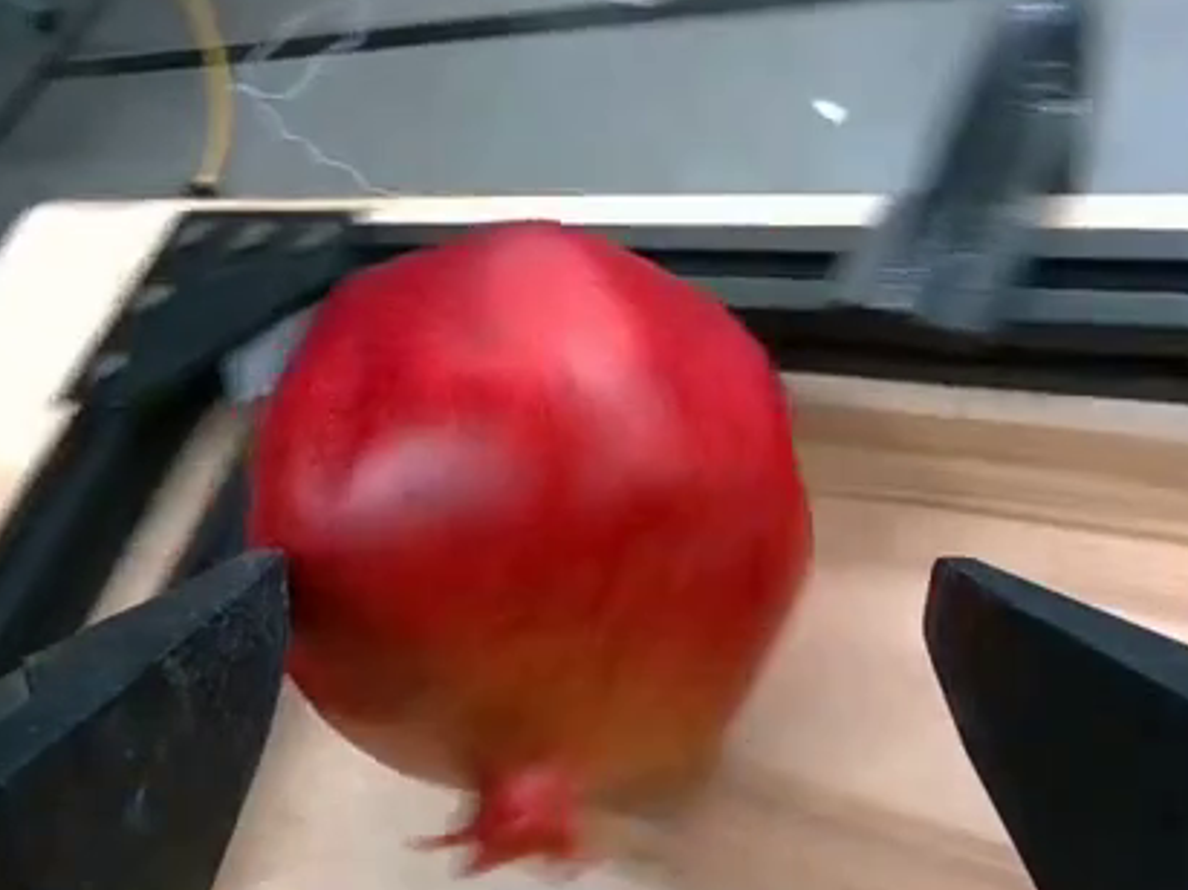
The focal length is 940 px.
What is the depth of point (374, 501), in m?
0.101
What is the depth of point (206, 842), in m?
0.086
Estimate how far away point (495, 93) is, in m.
1.717
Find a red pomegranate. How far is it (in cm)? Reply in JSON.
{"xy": [527, 504], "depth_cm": 9.8}
